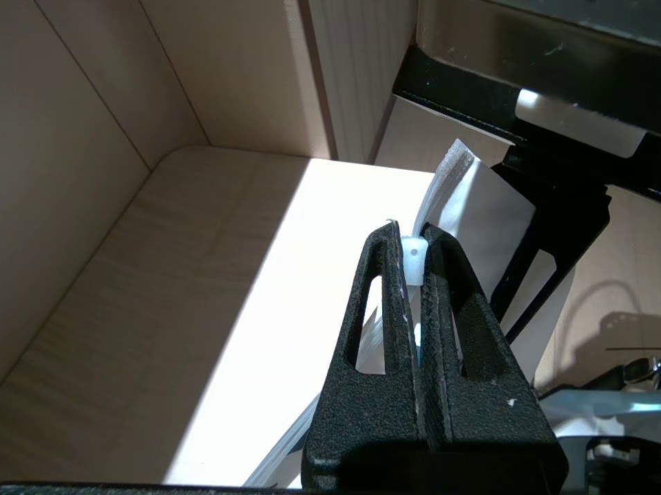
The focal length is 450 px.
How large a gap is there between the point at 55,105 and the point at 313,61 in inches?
7.42

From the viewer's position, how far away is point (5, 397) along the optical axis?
12.94 inches

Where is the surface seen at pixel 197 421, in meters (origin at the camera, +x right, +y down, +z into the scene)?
(-0.084, 0.112, 0.293)

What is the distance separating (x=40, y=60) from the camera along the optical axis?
32.6cm

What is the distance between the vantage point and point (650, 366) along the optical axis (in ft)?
1.643

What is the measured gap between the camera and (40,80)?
12.88 inches

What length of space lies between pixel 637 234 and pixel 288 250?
1.200 m

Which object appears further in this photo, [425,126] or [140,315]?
[425,126]

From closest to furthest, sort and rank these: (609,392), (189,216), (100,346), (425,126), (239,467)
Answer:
(239,467) < (100,346) < (189,216) < (609,392) < (425,126)

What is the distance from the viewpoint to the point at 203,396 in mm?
303

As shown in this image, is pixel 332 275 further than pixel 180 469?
Yes

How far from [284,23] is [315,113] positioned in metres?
0.076

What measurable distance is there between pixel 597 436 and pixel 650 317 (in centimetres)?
50.9

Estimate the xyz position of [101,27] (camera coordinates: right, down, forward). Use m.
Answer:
(-0.167, -0.162, 0.347)

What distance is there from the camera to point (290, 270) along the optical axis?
1.149 feet

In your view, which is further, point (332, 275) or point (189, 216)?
point (189, 216)

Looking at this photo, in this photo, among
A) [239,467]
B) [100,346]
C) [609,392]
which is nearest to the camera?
[239,467]

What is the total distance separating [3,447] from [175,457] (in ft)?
0.390

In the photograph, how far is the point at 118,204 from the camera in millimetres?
411

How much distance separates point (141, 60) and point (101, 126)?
6.2 centimetres

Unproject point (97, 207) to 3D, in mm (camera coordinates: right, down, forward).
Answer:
(-192, -32, 390)

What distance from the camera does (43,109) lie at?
33.3cm

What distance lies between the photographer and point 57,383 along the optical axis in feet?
1.074
